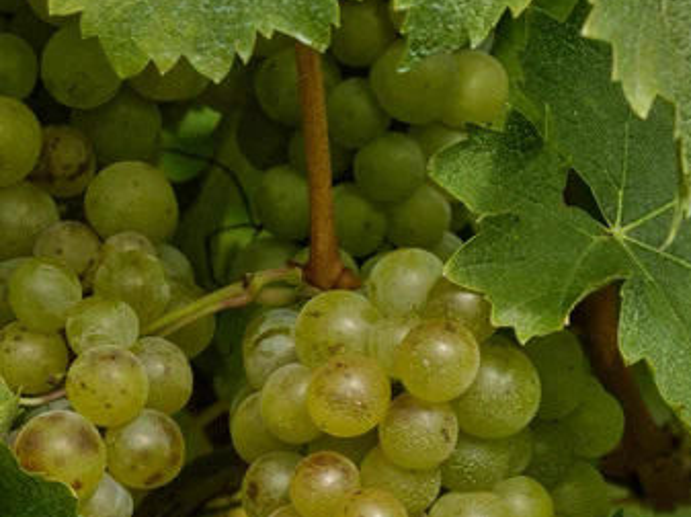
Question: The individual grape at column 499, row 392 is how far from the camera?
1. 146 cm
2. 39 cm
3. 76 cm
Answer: 2

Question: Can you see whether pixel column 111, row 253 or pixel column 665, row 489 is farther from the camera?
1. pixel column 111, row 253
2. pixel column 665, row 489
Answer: 2

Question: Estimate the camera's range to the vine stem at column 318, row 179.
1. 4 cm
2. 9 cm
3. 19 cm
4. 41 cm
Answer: 4

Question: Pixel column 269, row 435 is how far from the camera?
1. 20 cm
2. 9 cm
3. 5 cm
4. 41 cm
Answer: 4

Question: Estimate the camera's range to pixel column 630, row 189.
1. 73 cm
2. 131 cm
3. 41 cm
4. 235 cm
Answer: 3

